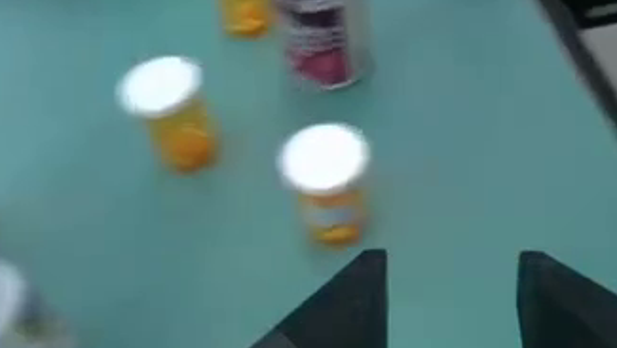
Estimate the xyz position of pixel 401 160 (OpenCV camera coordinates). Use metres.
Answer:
(0.061, -0.009, 0.394)

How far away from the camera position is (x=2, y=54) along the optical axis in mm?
502

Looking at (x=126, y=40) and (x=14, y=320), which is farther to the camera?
(x=126, y=40)

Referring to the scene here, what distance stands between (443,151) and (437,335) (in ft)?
0.413

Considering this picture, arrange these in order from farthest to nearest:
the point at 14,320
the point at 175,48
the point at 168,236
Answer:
the point at 175,48 → the point at 168,236 → the point at 14,320

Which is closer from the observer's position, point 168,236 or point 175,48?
point 168,236

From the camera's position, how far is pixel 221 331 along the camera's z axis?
0.343 meters

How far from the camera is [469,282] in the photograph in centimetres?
33.6

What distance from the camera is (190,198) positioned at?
399mm

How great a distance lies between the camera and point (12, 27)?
520 millimetres

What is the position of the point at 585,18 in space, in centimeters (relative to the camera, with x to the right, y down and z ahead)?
(32.9, -18.5, 68.7)

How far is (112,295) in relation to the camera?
1.199 ft

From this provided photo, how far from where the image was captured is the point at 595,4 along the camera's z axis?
26.49 inches

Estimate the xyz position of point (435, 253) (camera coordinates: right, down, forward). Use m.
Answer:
(0.074, 0.046, 0.350)

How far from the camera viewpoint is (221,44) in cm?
48.2

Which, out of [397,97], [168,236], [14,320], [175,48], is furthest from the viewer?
[175,48]

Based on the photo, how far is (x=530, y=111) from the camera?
1.330 ft

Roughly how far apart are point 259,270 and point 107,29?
257 millimetres

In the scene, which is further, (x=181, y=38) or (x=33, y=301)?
(x=181, y=38)

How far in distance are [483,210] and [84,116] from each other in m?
0.281

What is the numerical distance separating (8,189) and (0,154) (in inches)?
1.26

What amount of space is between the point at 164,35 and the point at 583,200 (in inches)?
13.16

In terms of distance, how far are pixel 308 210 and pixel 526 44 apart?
0.227 metres
